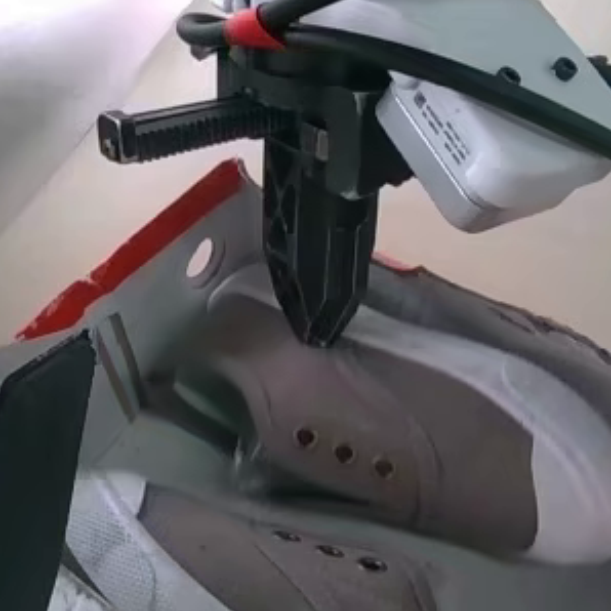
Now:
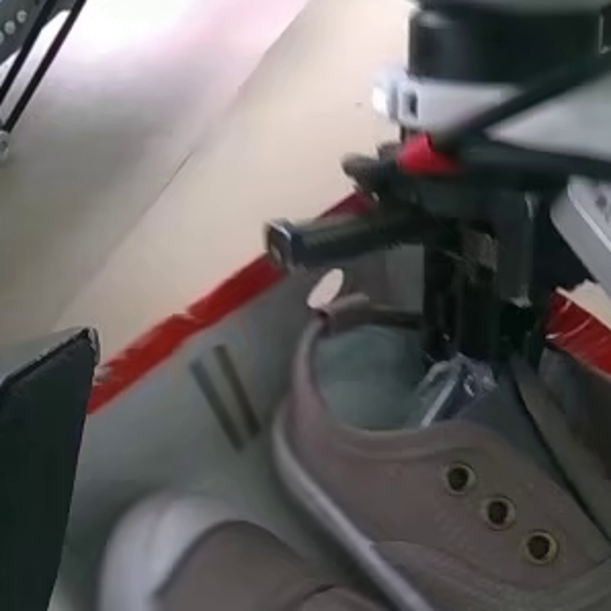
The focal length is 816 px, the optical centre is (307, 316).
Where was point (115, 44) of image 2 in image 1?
[25, 8]
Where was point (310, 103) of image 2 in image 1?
hidden
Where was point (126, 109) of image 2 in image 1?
[34, 73]
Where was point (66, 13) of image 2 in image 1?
out of view
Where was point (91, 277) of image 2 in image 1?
out of view
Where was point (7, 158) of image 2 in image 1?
out of view
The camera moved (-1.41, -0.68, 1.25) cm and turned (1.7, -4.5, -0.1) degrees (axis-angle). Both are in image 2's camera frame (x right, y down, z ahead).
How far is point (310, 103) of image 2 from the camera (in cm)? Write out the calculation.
Match in image 1: hidden, so can't triangulate
Estimated depth ≈ 43.1 cm
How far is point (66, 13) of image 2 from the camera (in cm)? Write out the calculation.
Match in image 1: out of view, so can't triangulate
Estimated depth ≈ 42.7 cm
